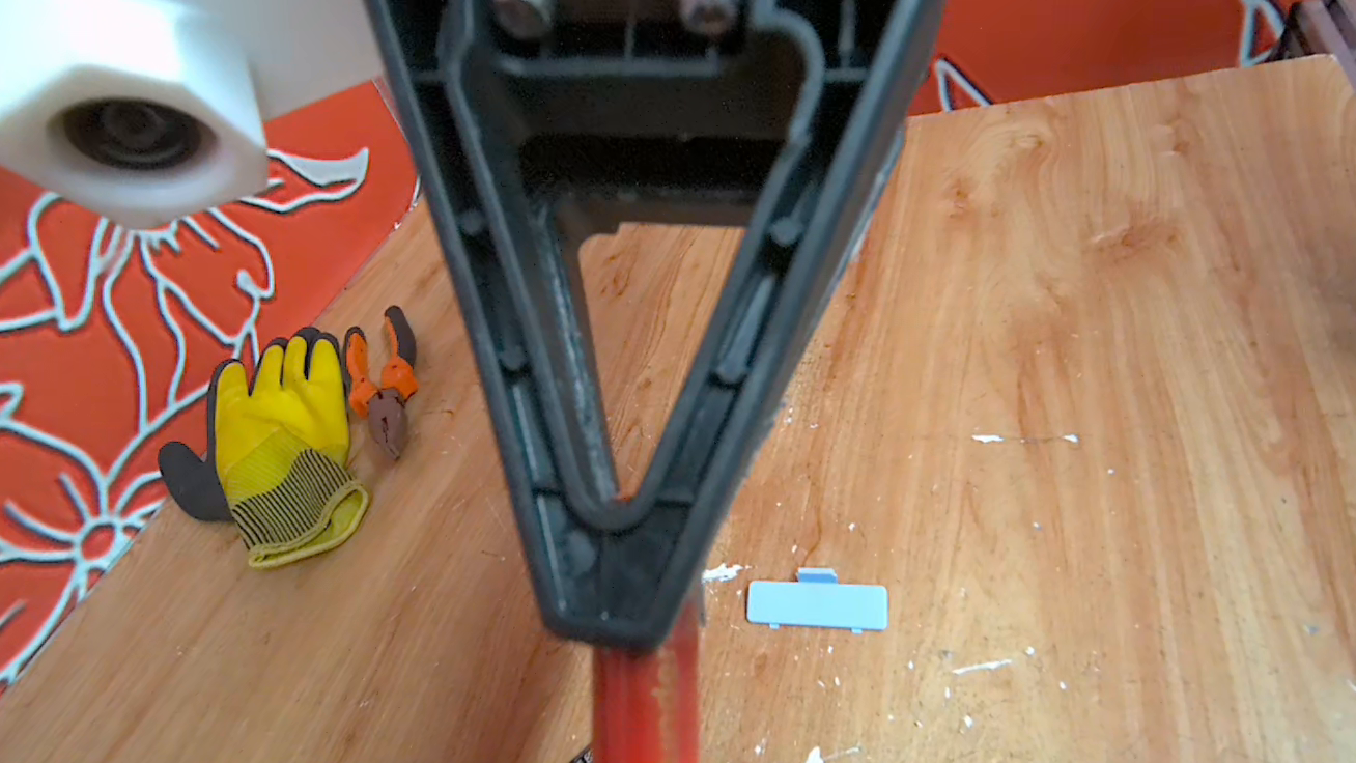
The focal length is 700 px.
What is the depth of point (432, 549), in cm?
38.4
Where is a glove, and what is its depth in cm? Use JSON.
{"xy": [272, 477], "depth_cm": 43.3}
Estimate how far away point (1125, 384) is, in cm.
31.6
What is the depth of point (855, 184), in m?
0.072
